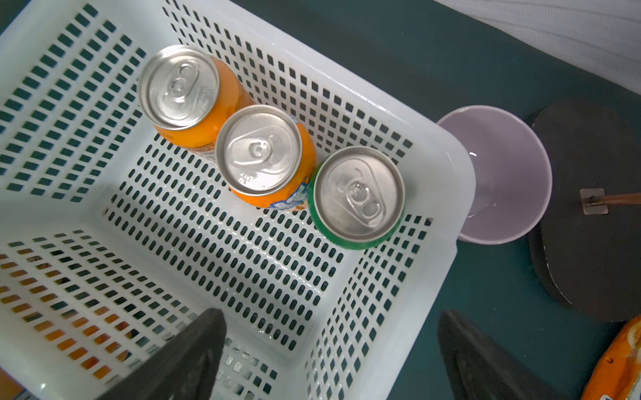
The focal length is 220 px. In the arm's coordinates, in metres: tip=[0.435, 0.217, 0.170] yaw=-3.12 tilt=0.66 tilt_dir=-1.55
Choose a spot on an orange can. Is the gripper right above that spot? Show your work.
Orange can: at (192, 92)
Spot straight below the gripper: (327, 275)
Offset right in the picture ≈ -0.090 m
Offset up in the picture ≈ 0.121 m
Picture right, in the arm's axes = (cos(yaw), sin(yaw)) = (cos(-3.12), sin(-3.12)) = (-1.000, -0.022)
Picture up, in the arm's axes = (-sin(yaw), cos(yaw)) = (0.022, -1.000)
Move = offset right · picture right + offset up · picture up = -0.090 · (-1.000, -0.022) + 0.121 · (0.022, -1.000) = (0.093, -0.119) m
Goal = tip + move = (0.435, 0.217) + (0.093, -0.119) = (0.528, 0.098) m
Length of the move = √(0.093² + (-0.119)²) = 0.151 m
Lined up (within 0.02 m)? 0.151 ≥ 0.02, so no
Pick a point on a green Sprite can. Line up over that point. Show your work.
Green Sprite can: at (357, 188)
Spot straight below the gripper: (327, 275)
Offset right in the picture ≈ 0.017 m
Offset up in the picture ≈ 0.063 m
Picture right, in the arm's axes = (cos(yaw), sin(yaw)) = (cos(-3.12), sin(-3.12)) = (-1.000, -0.022)
Picture up, in the arm's axes = (-sin(yaw), cos(yaw)) = (0.022, -1.000)
Move = offset right · picture right + offset up · picture up = 0.017 · (-1.000, -0.022) + 0.063 · (0.022, -1.000) = (-0.016, -0.063) m
Goal = tip + move = (0.435, 0.217) + (-0.016, -0.063) = (0.419, 0.154) m
Length of the move = √((-0.016)² + (-0.063)²) = 0.065 m
Lined up to begin with (within 0.02 m)? 0.065 ≥ 0.02, so no
